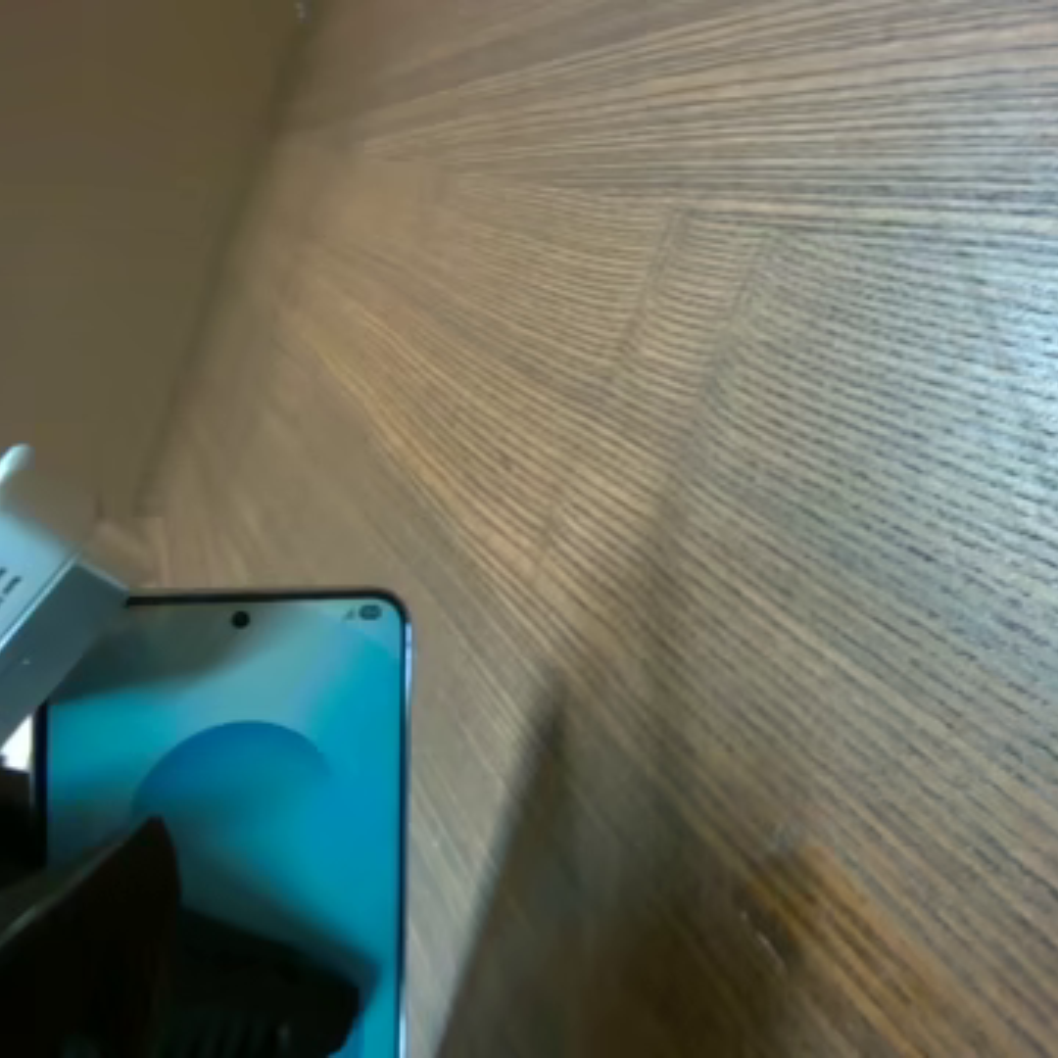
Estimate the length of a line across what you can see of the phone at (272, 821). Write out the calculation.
Actual size ≈ 6.1 cm
Endpoints: (46, 816), (404, 825)
Apparent size = √((404 - 46)² + (825 - 816)²) = 358 px
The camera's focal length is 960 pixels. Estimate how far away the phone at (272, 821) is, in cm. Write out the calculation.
Depth = focal length · actual size / apparent size = 960 · 6.1 / 358 = 16.4 cm
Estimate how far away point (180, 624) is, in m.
0.172
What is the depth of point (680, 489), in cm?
18.9
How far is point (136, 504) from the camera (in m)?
0.738
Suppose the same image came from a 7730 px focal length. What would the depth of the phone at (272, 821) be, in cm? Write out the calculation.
Depth = focal length · actual size / apparent size = 7730 · 6.1 / 358 = 131.7 cm
